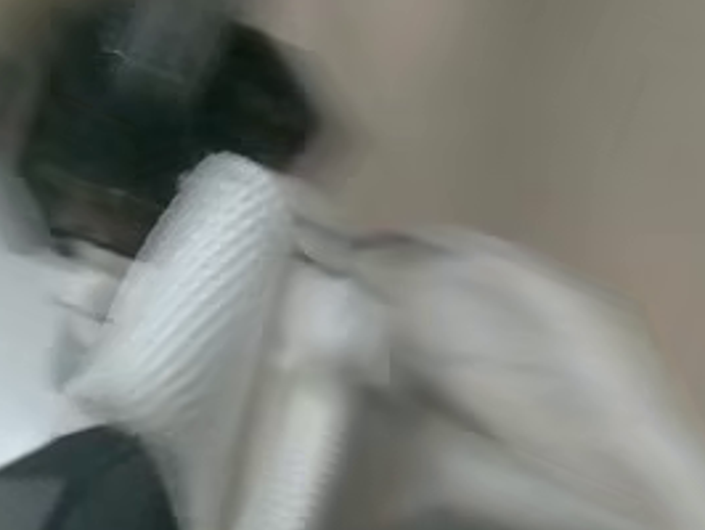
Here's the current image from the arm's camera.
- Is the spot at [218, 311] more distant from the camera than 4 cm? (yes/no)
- yes
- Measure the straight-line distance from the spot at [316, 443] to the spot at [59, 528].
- Straight-line distance, the spot at [316, 443] to the spot at [59, 528]: 3.0 cm.
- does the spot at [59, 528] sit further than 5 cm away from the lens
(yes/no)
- yes
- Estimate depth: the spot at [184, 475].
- Looking through the camera, the spot at [184, 475] is about 8.7 cm away.
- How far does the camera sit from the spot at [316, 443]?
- From where the picture was taken, the spot at [316, 443] is about 9.5 cm away.
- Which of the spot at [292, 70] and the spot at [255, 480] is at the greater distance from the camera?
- For the spot at [292, 70] versus the spot at [255, 480], the deeper object is the spot at [292, 70].
